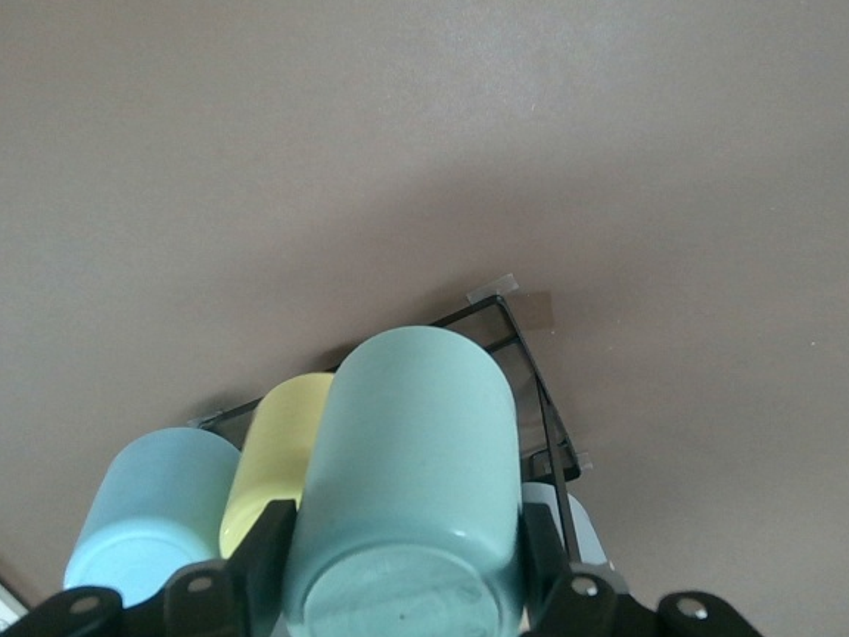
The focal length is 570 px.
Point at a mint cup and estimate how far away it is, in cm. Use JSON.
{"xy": [403, 512], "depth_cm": 12.4}
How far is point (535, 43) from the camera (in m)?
0.297
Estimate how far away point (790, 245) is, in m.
0.325
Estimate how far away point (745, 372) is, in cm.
35.1
